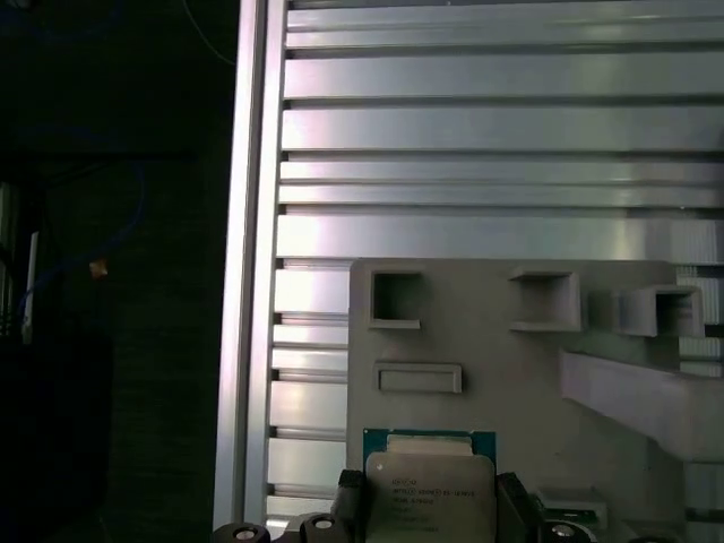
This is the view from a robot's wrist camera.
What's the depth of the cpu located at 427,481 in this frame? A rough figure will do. roughly 13 centimeters
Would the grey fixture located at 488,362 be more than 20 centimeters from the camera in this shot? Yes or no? yes
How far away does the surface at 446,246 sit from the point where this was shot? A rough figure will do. roughly 31 centimeters
